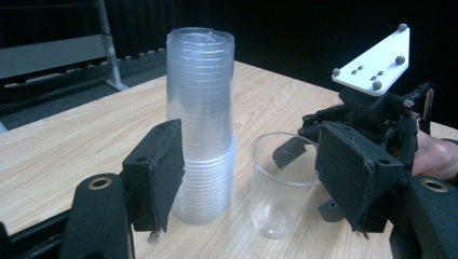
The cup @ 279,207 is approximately 5.6 cm in width.
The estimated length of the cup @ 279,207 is 10.5 cm.
